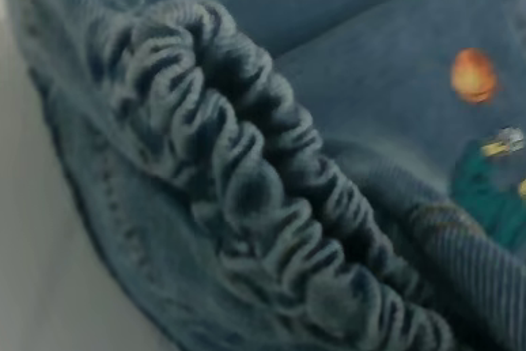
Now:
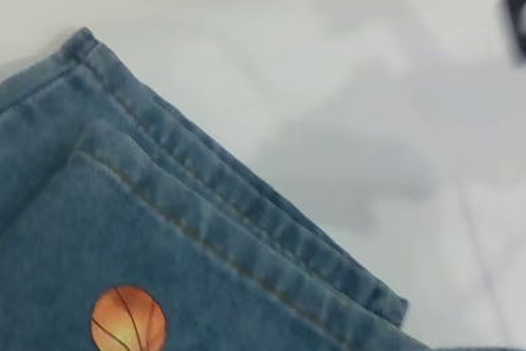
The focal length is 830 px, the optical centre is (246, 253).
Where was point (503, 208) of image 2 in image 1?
out of view
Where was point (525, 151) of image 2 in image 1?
out of view
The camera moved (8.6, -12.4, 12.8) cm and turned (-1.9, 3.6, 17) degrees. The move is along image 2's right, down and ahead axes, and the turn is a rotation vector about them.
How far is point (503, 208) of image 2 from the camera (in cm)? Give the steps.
Match in image 1: out of view, so can't triangulate
Estimated depth ≈ 41.2 cm
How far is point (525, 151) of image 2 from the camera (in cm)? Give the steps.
Match in image 1: out of view, so can't triangulate
Estimated depth ≈ 43.2 cm
